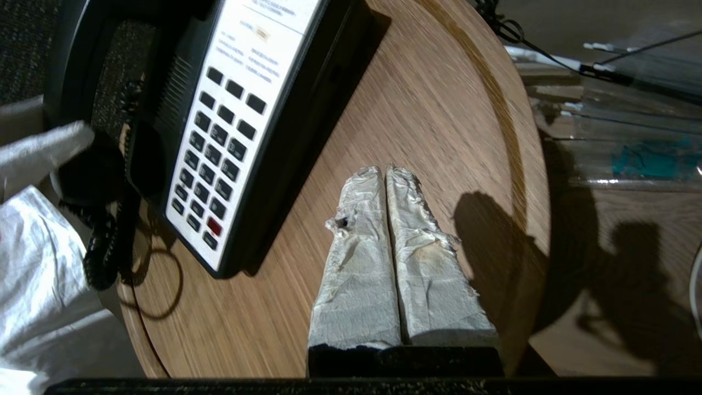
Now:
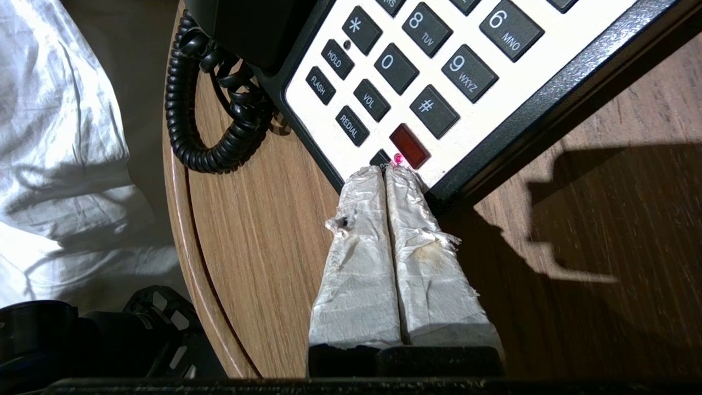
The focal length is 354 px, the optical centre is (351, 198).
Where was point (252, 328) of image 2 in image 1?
[184, 370]
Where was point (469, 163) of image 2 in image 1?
[232, 228]
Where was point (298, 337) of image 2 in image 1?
[210, 363]
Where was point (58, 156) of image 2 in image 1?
[41, 298]
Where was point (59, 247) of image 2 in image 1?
[45, 377]
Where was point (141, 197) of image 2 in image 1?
[111, 316]
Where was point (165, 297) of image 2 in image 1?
out of view
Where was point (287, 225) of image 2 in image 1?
[191, 291]
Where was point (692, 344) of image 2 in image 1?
hidden
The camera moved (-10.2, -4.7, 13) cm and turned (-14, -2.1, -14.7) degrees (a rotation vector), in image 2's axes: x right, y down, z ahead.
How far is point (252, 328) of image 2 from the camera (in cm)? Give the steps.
Match in image 1: (184, 370)
Lens distortion: small
Corrected for the turn = (184, 370) rotated by (14, 2.1, 14.7) degrees = (186, 231)
Shift in y = 231 - 328 = -97 px
Pixels from centre = 231 - 198 = 33 px
Depth = (focal length · move down - pixels from centre · move ahead) / shift = (354 · (-4.7) - 33 · 13) / (-97) = (-1663.8 - 429) / (-97) = -2092.8 / (-97) = 21.6 cm
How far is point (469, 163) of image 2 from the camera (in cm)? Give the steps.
Match in image 1: (232, 228)
Lens distortion: small
Corrected for the turn = (232, 228) rotated by (14, 2.1, 14.7) degrees = (251, 112)
Shift in x = 251 - 469 = -218 px
Pixels from centre = 251 - 351 = -100 px
Depth = (focal length · move right - pixels from centre · move ahead) / shift = (354 · (-10.2) - (-100) · 13) / (-218) = (-3610.8 - (-1300)) / (-218) = -2310.8 / (-218) = 10.6 cm
